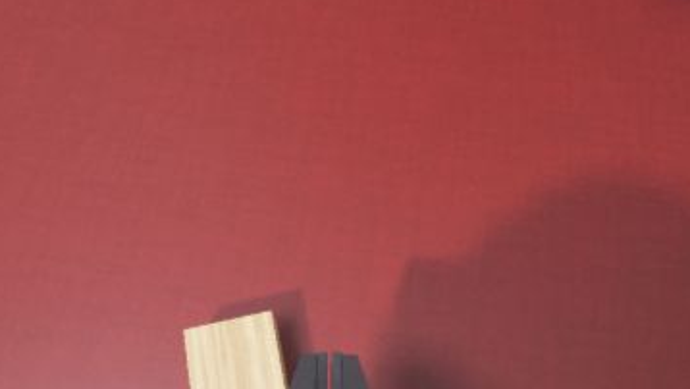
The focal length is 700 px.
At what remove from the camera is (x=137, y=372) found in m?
0.193

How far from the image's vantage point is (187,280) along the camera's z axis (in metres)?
0.204

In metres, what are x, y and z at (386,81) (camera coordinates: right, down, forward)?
(0.014, -0.037, 0.233)

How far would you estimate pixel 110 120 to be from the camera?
0.756 feet

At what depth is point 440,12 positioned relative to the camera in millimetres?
245

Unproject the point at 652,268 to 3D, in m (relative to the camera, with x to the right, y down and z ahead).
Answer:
(0.086, 0.021, 0.200)

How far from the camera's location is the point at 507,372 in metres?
0.189

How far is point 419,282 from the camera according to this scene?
0.659 feet

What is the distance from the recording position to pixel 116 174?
0.726ft

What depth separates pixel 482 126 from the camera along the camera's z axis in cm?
22.3

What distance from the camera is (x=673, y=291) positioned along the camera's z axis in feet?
0.646
